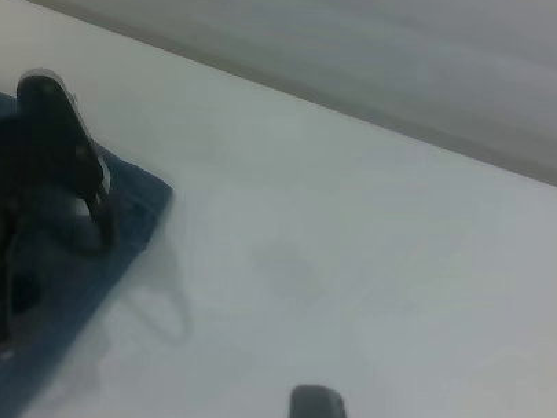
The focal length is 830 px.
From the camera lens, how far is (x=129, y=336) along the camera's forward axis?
1.949 ft

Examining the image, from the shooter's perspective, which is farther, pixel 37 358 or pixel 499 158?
pixel 499 158

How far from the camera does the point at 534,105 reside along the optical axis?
2.239ft

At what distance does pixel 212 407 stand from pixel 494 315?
0.685 feet

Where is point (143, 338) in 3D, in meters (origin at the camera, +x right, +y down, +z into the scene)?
(-0.096, 0.093, 0.593)

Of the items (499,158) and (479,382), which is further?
(499,158)

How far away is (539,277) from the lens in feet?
2.005

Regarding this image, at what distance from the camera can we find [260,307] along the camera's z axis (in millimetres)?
606

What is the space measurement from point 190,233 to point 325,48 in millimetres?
210

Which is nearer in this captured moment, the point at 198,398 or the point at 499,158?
the point at 198,398

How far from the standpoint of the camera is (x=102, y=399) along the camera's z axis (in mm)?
574

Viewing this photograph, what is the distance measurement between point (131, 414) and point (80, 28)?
0.339 meters

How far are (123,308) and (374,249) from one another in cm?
19.0

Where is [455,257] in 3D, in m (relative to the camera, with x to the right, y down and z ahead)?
(0.130, 0.036, 0.620)

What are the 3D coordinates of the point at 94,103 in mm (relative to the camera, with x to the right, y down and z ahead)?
(-151, -87, 684)

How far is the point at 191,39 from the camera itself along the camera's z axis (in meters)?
0.792

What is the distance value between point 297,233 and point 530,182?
179mm

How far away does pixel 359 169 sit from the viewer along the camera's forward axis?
0.653 meters

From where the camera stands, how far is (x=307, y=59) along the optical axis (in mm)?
747

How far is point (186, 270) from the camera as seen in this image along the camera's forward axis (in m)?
0.618

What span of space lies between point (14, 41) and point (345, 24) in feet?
0.922
